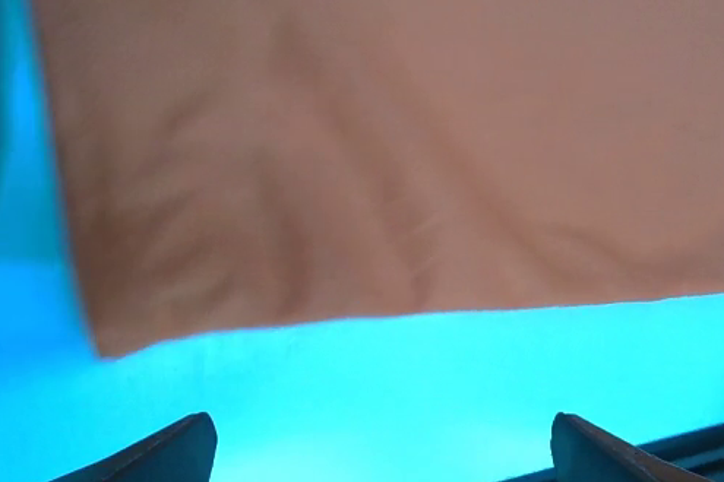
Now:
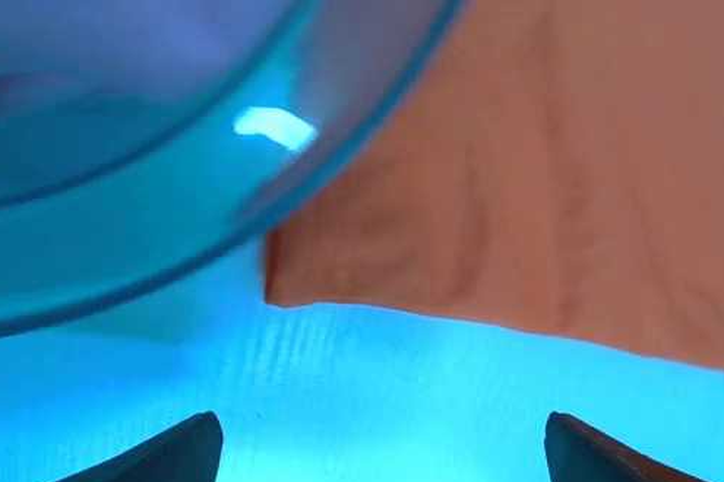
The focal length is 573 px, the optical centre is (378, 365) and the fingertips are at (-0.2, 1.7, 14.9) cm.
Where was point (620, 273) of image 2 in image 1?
[466, 240]
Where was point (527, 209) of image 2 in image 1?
[340, 207]
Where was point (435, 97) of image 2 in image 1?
[206, 129]
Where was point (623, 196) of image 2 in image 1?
[444, 168]
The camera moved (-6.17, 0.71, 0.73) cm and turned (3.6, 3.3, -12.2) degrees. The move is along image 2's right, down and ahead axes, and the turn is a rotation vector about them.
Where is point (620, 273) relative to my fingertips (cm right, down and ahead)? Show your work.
Match in image 1: (466, 240)
Lens distortion: small
With the camera's turn undone = (466, 240) rotated by (-3.6, -3.3, 12.2) degrees = (452, 295)
Shift in x = 452 - 620 = -168 px
Pixels from centre = 452 - 378 = 74 px
Depth = (focal length * move right - pixels from centre * move ahead) / shift = (573 * (-6.17) - 74 * 0.73) / (-168) = (-3535.41 - 54.02) / (-168) = -3589.43 / (-168) = 21.4 cm
Right of the camera ~ 9.2 cm
Down from the camera ~ -3.5 cm
Offset = (right, down, depth) - fingertips = (9.2, -3.5, 21.4) - (-0.2, 1.7, 14.9) = (9.4, -5.2, 6.5) cm
If I closed now, would that point be between the fingertips? no
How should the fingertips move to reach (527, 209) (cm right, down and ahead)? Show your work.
Match in image 1: (340, 207)
Lens distortion: small
With the camera's turn undone = (340, 207) rotated by (-3.6, -3.3, 12.2) degrees = (338, 237)
Shift in x = 338 - 527 = -189 px
Pixels from centre = 338 - 378 = -40 px
Depth = (focal length * move right - pixels from centre * move ahead) / shift = (573 * (-6.17) - (-40) * 0.73) / (-189) = (-3535.41 - (-29.2)) / (-189) = -3506.21 / (-189) = 18.6 cm
Right of the camera = (x - centre x) * depth / focal length = (527 - 378) * 18.6 / 573 = 4.8 cm
Down from the camera = (y - centre y) * depth / focal length = (209 - 365) * 18.6 / 573 = -5.1 cm
Offset = (right, down, depth) - fingertips = (4.8, -5.1, 18.6) - (-0.2, 1.7, 14.9) = (5.0, -6.8, 3.7) cm
If I closed now, would that point be between the fingertips? no
